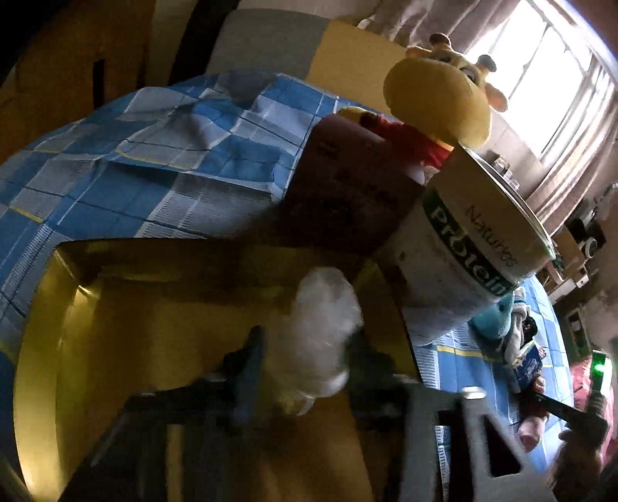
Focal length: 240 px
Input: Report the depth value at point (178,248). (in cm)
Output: 15.2
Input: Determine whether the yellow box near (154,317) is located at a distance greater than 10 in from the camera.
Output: no
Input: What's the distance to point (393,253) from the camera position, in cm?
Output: 19.3
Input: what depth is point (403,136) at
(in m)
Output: 0.203
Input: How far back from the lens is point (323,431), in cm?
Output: 14.3
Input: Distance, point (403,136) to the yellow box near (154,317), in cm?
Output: 28.4
